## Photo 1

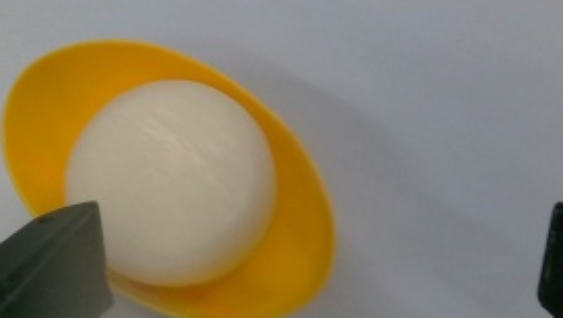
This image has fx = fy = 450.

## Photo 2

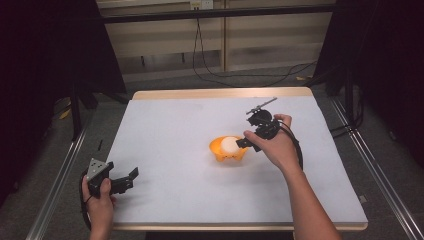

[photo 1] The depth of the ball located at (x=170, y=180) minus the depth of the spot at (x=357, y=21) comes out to -0.066 metres.
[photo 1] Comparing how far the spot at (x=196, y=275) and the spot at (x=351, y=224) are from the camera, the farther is the spot at (x=351, y=224).
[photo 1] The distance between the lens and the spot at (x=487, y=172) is 0.191 metres.
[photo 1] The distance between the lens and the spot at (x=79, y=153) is 0.167 metres.
